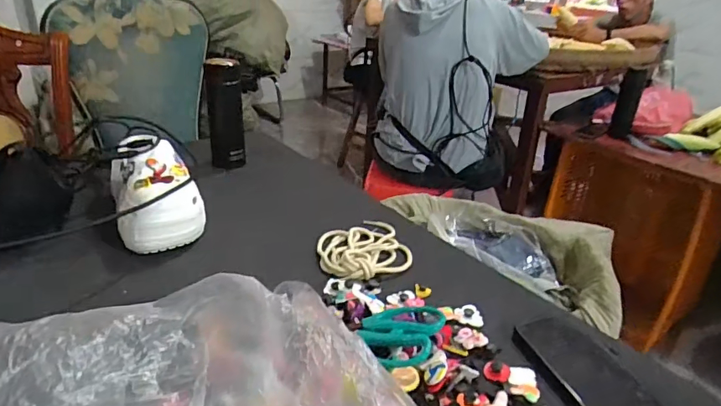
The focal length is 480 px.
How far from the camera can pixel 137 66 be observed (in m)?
1.42

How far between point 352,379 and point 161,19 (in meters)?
1.38

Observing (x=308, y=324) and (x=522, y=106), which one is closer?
(x=308, y=324)

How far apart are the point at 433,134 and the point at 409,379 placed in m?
1.11

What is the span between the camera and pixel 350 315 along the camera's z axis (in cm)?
51.6

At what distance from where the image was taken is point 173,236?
626 mm

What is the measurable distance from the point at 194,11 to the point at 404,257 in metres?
1.16

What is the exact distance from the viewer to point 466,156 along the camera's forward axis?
1.45 meters

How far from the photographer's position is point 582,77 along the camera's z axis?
1.69 m

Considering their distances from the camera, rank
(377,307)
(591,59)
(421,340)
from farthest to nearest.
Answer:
(591,59) > (377,307) > (421,340)

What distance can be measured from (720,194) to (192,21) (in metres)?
1.61

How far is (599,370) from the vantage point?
51.7cm

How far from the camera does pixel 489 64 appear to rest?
1381 millimetres

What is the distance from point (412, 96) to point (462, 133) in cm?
18.6

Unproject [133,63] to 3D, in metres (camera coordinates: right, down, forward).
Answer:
(-0.673, -0.414, 1.413)

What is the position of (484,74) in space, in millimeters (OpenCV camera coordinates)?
(346, -360, 1332)

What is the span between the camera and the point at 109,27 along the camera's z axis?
1.34 m

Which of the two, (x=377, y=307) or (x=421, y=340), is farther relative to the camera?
(x=377, y=307)

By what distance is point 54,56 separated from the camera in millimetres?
1251

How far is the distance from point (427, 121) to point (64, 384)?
4.011 feet

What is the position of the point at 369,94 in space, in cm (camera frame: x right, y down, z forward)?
(5.0, -61.2, 268.7)

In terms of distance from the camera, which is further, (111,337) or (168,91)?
(168,91)

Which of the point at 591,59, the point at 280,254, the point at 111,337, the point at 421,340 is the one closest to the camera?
the point at 111,337
